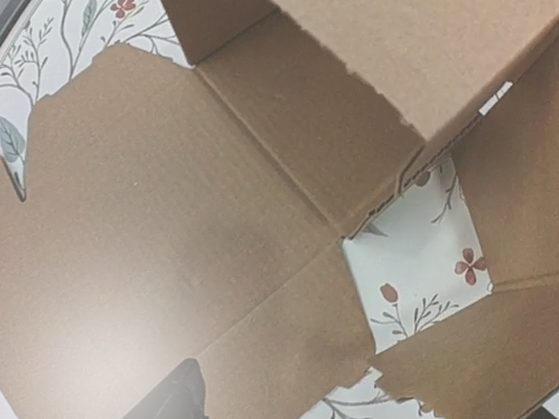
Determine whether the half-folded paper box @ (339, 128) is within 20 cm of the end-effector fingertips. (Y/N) Y
